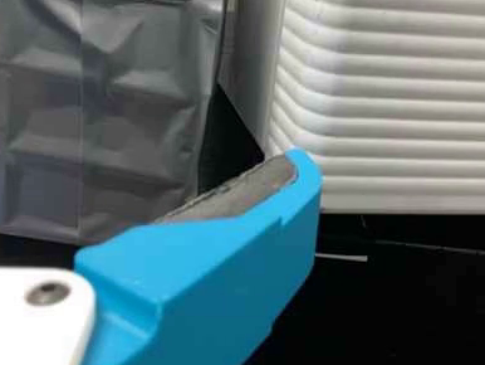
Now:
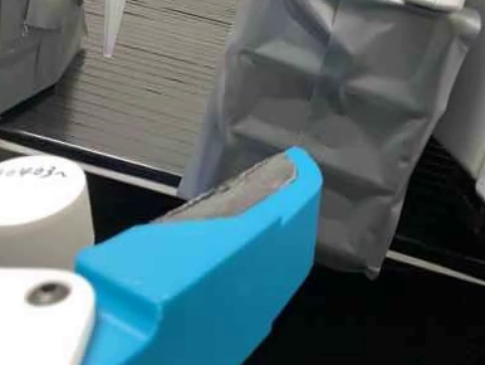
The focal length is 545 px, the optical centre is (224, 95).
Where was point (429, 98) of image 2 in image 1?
[192, 86]
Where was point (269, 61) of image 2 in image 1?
[28, 70]
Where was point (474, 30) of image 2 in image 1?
[217, 13]
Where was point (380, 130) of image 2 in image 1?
[155, 124]
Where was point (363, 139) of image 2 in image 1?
[142, 135]
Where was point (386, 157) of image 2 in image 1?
[167, 151]
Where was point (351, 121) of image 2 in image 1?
[125, 120]
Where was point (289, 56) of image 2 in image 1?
[47, 62]
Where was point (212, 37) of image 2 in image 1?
hidden
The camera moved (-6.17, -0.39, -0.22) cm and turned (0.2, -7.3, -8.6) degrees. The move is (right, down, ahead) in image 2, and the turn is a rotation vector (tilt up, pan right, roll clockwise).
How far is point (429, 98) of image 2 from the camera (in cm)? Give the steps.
Same point in image 1: (192, 86)
Lens distortion: small
Corrected for the turn = (192, 86) rotated by (-0.2, 7.3, 8.6) degrees = (263, 88)
Parallax in x = 263 - 429 = -166 px
Pixels from centre = 263 - 224 = 39 px
Depth = (focal length * move right - pixels from centre * move ahead) / parallax = (545 * (-6.17) - 39 * (-0.22)) / (-166) = (-3362.65 - (-8.58)) / (-166) = -3354.07 / (-166) = 20.2 cm
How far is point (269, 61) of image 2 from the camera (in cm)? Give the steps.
Same point in image 1: (28, 70)
Lens distortion: small
Corrected for the turn = (28, 70) rotated by (-0.2, 7.3, 8.6) degrees = (109, 50)
Parallax in x = 109 - 269 = -160 px
Pixels from centre = 109 - 224 = -115 px
Depth = (focal length * move right - pixels from centre * move ahead) / parallax = (545 * (-6.17) - (-115) * (-0.22)) / (-160) = (-3362.65 - 25.3) / (-160) = -3387.95 / (-160) = 21.2 cm
